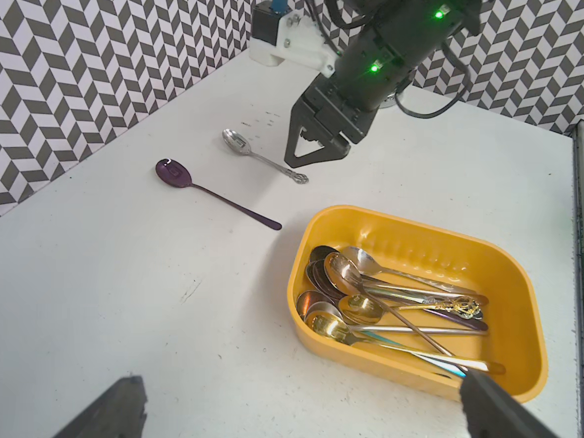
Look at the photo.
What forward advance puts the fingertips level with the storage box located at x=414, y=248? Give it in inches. 11.0 in
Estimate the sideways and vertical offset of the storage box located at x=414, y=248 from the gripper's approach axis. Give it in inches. Right 6.7 in and down 6.4 in
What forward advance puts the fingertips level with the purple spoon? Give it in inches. 15.6 in
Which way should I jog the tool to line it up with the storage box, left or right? Right
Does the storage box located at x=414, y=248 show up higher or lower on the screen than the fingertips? Higher
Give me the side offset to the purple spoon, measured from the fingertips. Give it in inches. Left 6.2 in
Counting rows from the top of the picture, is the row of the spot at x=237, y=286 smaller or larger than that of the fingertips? Smaller
